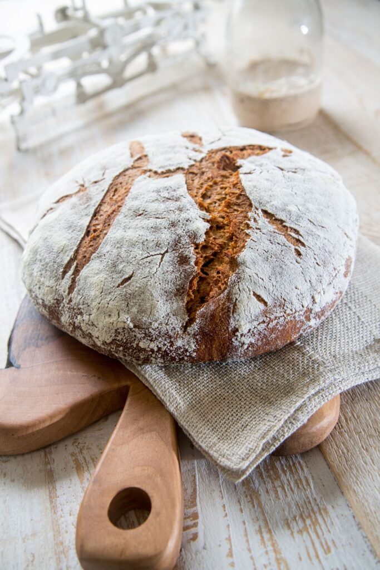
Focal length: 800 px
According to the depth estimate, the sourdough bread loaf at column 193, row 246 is fifty-six centimetres from the camera.
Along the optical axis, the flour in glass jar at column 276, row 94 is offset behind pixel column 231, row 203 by twenty-six centimetres.
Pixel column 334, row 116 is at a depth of ninety-two centimetres.
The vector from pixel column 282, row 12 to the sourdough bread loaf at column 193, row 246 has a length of forty-one centimetres.
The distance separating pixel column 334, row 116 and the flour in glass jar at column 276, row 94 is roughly ten centimetres.
